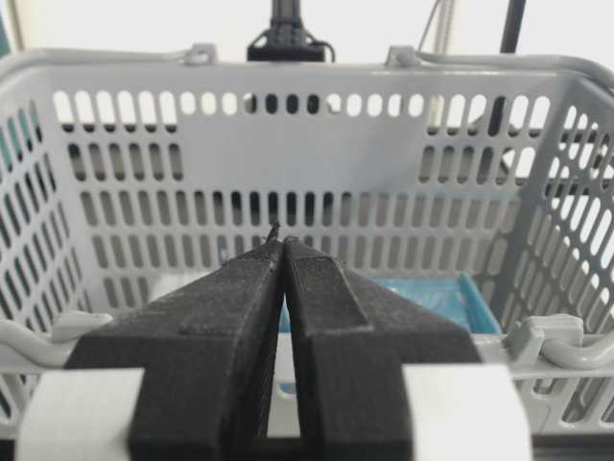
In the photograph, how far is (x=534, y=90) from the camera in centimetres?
38.0

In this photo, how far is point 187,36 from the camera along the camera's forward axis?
0.992 metres

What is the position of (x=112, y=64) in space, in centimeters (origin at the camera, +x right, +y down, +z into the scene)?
(-10.8, -9.6, 36.1)

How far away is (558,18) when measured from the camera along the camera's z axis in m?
1.016

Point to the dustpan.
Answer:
(433, 297)

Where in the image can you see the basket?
[287,159]

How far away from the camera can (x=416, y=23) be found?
97.7 cm

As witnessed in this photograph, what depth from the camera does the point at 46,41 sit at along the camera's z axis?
1.001 meters

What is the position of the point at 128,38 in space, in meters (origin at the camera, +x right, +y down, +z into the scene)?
(-0.274, -0.306, 0.996)

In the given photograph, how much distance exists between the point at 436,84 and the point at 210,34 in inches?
27.28

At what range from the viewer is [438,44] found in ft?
3.278

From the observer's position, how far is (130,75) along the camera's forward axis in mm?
365

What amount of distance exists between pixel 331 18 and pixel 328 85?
2.103 feet

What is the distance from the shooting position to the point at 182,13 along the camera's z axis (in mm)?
973
